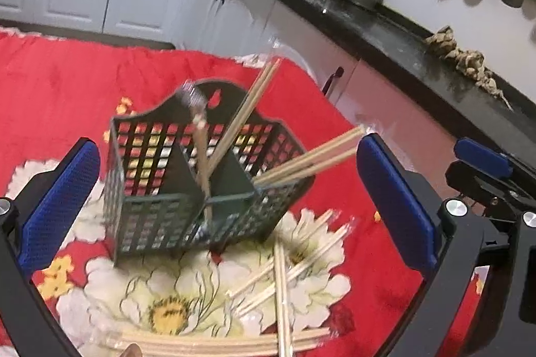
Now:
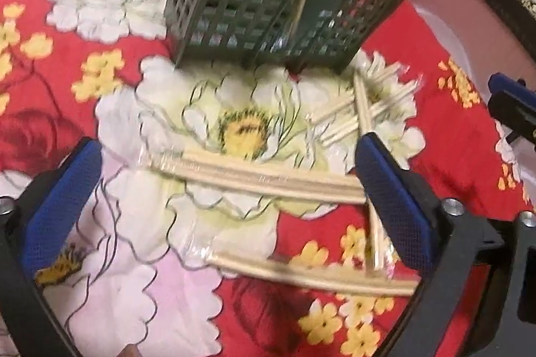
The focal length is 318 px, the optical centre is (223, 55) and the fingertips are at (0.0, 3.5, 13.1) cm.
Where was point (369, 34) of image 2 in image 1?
[288, 207]
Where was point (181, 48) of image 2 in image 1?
[115, 253]
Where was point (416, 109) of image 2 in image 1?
[344, 254]
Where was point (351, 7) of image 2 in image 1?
[256, 206]
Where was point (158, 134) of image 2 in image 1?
[103, 322]
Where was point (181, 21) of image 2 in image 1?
[113, 229]
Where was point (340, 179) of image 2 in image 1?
[254, 339]
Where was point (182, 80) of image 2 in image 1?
[119, 278]
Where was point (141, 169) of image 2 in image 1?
[93, 345]
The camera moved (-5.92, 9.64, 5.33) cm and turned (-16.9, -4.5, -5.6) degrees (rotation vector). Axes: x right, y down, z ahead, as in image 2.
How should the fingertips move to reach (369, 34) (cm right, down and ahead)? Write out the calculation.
In image 1: (288, 207)
Lens distortion: too large to triangulate
Depth ≈ 26.9 cm
Right of the camera ≈ 13.4 cm
Down from the camera ≈ -2.0 cm
Offset = (right, down, depth) - fingertips = (13.4, -2.0, 26.9) - (0.0, 3.5, 13.1) = (13.4, -5.5, 13.8) cm
Between the fingers? no
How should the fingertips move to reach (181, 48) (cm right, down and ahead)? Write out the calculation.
In image 1: (115, 253)
Lens distortion: too large to triangulate
Depth ≈ 21.6 cm
Right of the camera = (x - centre x) * depth / focal length = (181 - 223) * 21.6 / 318 = -2.9 cm
Down from the camera = (y - centre y) * depth / focal length = (48 - 55) * 21.6 / 318 = -0.5 cm
Offset = (right, down, depth) - fingertips = (-2.9, -0.5, 21.6) - (0.0, 3.5, 13.1) = (-2.9, -4.0, 8.5) cm
Between the fingers? no
